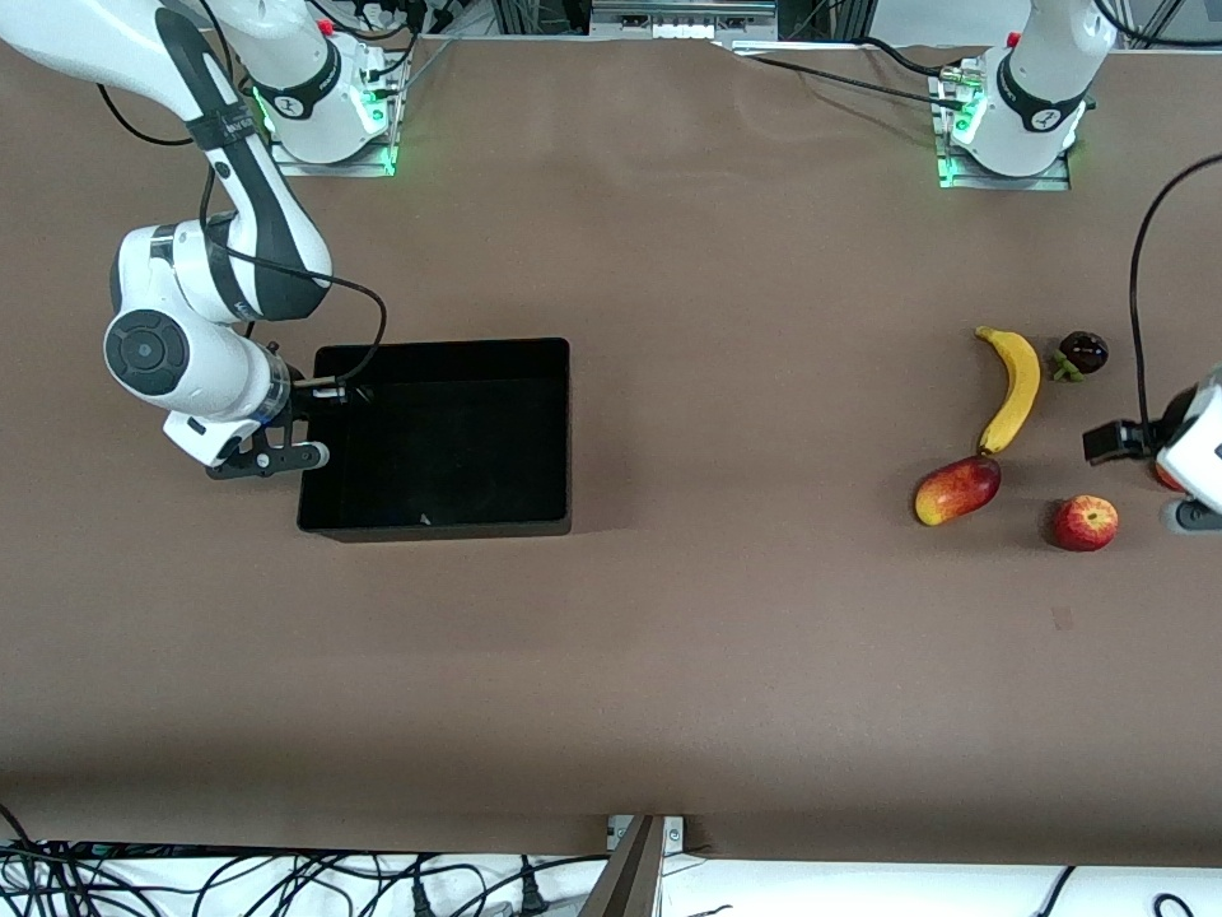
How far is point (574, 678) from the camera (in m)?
1.021
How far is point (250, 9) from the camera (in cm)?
102.8
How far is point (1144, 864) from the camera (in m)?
0.961
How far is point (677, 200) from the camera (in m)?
1.229
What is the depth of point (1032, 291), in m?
1.190
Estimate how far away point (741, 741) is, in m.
0.998
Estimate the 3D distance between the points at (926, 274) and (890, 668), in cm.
56.6
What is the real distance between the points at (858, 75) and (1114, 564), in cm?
82.4
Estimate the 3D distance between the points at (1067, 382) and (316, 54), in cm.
112.1
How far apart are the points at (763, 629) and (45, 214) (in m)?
1.207
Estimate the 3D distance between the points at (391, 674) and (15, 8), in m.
0.737
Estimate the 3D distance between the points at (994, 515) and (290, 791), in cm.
93.6
